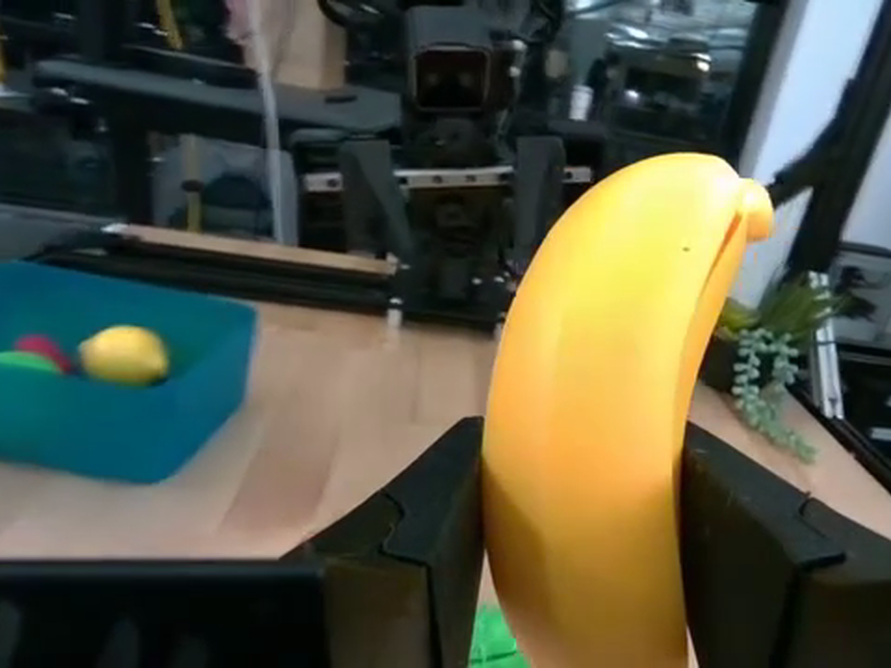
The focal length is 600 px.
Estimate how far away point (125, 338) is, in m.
0.380
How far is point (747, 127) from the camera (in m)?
3.233
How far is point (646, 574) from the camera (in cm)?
8.0
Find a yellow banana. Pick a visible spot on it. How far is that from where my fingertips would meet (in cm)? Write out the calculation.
Where the fingertips would meet: at (577, 445), depth ≈ 11.0 cm
Yellow banana: at (620, 295), depth ≈ 8.4 cm
Ahead = object depth - fingertip depth = 8.4 - 11.0 = -2.6 cm
Right of the fingertips ≈ 0.4 cm
Down from the fingertips ≈ -2.5 cm
Total distance = √(ahead² + right² + down²) = √((-2.6)² + 0.4² + (-2.5)²) = 3.6 cm
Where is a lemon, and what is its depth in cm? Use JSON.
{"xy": [127, 359], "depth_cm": 37.6}
